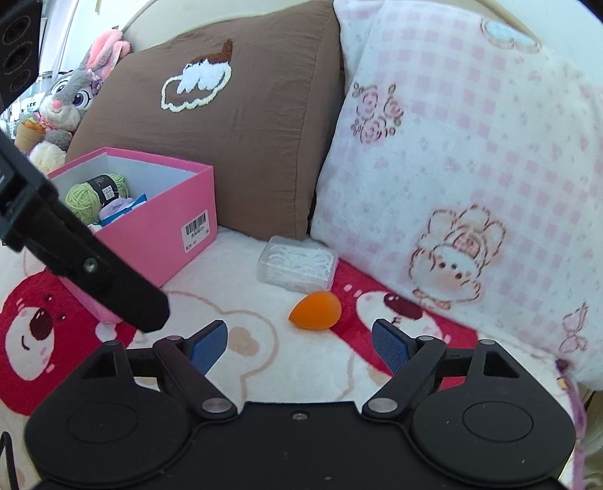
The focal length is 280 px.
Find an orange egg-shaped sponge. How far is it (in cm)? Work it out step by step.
Pixel: (316, 310)
Edges: (301, 328), (335, 295)
Apparent span = √((335 - 301)² + (328 - 295)²) = 47 px
Physical span ≈ 4.8 cm
Distance = focal length · physical span / apparent span = 280 · 4.8 / 47 = 28.6 cm
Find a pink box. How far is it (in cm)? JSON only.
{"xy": [158, 230], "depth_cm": 27.5}
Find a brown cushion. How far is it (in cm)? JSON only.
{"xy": [226, 113], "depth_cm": 32.4}
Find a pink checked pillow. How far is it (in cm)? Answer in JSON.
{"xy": [452, 170], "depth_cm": 25.5}
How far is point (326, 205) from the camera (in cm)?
35.8
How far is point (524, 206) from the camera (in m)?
0.230
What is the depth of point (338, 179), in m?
0.339
